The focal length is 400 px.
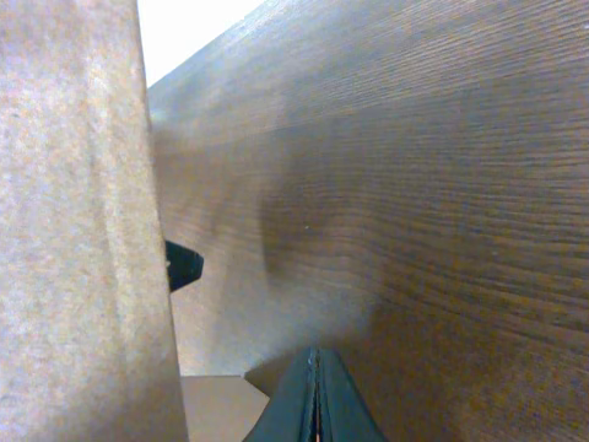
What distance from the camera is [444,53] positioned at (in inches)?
7.68

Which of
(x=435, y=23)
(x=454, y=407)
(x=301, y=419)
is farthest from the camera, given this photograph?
(x=435, y=23)

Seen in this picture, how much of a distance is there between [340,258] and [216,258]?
16.0cm

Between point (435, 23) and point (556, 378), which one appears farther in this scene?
point (435, 23)

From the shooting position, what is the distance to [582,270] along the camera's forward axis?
0.127m

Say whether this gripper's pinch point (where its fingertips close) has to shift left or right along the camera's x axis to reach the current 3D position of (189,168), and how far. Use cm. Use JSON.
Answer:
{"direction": "left", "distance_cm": 12.4}

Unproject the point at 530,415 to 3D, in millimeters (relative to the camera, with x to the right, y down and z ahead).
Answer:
(82, 67, 132)

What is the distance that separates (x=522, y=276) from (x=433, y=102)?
9.6 cm

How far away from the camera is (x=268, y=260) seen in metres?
0.286

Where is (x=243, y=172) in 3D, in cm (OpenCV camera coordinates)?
(-4.3, -4.2, 34.9)

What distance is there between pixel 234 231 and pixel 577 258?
25.5 centimetres

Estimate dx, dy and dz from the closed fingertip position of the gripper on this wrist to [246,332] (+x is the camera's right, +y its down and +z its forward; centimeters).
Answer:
(-4.0, 4.6, 19.6)

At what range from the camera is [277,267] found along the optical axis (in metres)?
0.274

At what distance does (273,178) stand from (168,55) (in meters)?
0.386

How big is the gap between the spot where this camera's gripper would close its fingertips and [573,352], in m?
0.092

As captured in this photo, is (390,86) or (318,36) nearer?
(390,86)

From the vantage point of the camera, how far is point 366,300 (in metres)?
0.204

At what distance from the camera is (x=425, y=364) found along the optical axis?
0.553 feet

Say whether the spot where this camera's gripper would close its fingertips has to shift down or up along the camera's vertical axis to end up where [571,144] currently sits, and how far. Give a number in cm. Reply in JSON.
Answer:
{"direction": "up", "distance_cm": 6.3}

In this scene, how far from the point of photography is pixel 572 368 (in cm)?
12.4

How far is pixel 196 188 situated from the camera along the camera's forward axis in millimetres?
426

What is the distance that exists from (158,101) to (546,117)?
60.3 cm

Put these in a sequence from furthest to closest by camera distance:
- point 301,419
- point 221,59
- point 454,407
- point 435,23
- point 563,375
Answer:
1. point 221,59
2. point 435,23
3. point 454,407
4. point 563,375
5. point 301,419

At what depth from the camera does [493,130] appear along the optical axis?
164 mm

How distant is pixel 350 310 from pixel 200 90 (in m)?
0.373

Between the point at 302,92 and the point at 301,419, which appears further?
the point at 302,92

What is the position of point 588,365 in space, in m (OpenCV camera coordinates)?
(0.094, 0.046, 0.121)
